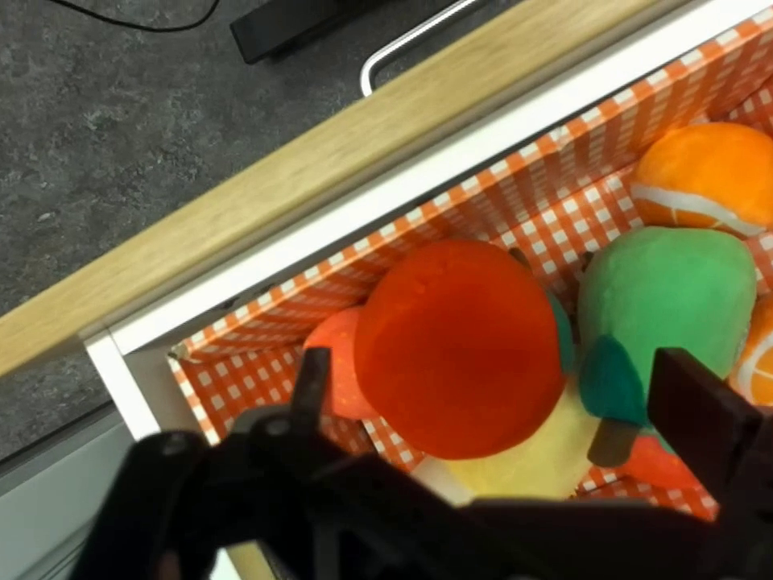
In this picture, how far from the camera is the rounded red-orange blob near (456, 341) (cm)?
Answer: Estimated at 20.0 cm.
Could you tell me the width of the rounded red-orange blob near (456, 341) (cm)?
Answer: It measures about 7.7 cm.
